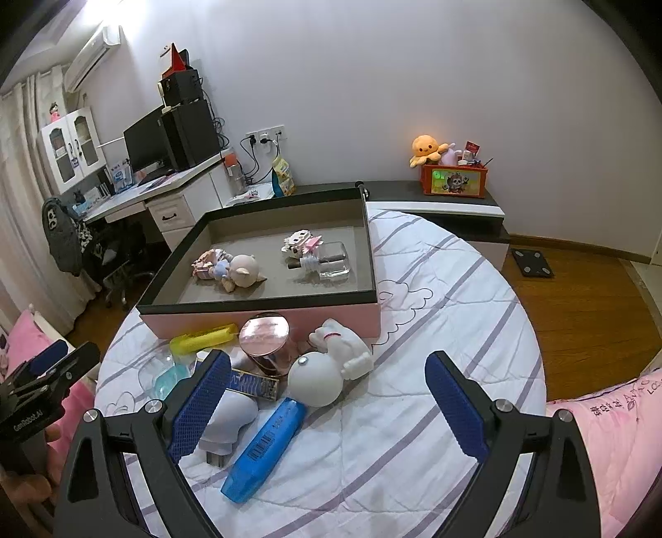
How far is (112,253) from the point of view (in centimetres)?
134.1

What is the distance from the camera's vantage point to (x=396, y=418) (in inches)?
6.83

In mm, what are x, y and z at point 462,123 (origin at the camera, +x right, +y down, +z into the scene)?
(712, -836, 991)

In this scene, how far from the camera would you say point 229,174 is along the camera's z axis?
1341mm

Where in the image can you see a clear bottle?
[331,261]

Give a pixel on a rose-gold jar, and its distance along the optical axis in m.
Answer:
(265, 339), 0.199 m

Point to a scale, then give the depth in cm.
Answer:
(532, 263), 117.5 cm

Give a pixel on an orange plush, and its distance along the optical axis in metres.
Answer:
(426,149), 1.002 metres

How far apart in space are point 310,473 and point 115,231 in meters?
2.052

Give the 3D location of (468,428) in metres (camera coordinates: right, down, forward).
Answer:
(0.048, 0.048, 0.066)

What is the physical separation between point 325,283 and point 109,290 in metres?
2.389

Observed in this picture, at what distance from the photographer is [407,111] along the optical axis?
1.037 meters

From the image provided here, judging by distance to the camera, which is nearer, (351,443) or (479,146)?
(351,443)

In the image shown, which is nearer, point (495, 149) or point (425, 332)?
point (425, 332)

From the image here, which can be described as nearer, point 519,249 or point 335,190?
point 335,190

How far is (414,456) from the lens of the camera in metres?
0.147

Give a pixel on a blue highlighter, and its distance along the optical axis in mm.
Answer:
(265, 449), 159 mm

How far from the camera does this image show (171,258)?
1.042ft

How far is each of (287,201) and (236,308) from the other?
22.9 centimetres

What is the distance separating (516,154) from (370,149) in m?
0.863

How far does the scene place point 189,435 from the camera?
2.64 inches

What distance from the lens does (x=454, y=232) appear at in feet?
3.489

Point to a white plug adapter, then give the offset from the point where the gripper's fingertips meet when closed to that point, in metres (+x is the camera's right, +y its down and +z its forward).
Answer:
(228, 422), offset (-0.073, 0.066, 0.029)
